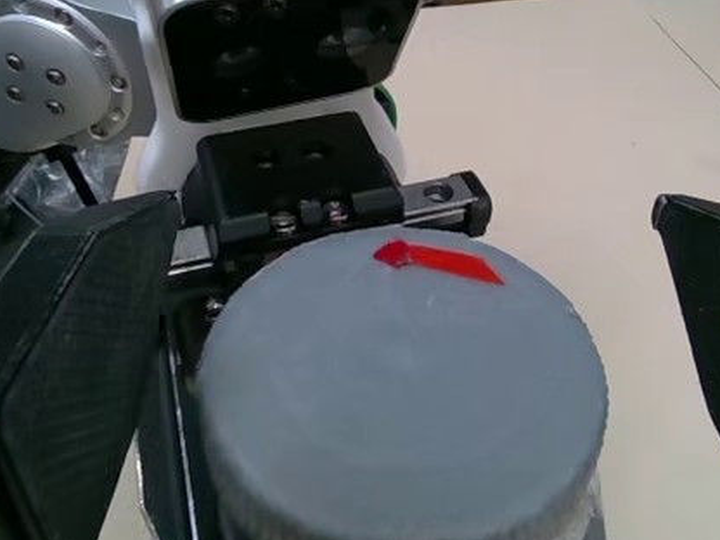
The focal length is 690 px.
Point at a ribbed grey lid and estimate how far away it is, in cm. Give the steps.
Location: (405, 419)
Endpoints: (201, 411), (606, 411)
Span in the image = 606 - 201 = 405 px
Physical span ~ 4.6 cm
Depth = focal length * physical span / span in the image = 690 * 4.6 / 405 = 7.8 cm
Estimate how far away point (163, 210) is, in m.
0.089
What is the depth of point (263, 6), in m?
0.102
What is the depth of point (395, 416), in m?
0.071
